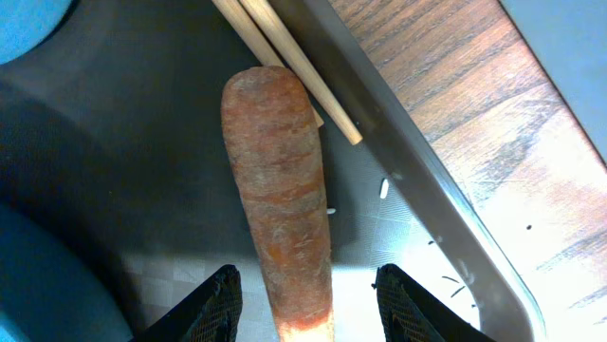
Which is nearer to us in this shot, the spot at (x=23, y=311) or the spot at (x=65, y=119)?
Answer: the spot at (x=23, y=311)
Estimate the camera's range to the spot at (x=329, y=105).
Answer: roughly 10.5 centimeters
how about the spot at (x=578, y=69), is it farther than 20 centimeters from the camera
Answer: no
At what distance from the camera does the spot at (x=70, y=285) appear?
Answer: roughly 9.5 centimeters
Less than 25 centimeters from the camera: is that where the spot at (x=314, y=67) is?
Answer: yes
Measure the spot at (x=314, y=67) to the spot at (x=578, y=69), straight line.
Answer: roughly 8.6 centimeters
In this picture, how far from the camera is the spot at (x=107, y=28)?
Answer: roughly 10.5 centimeters
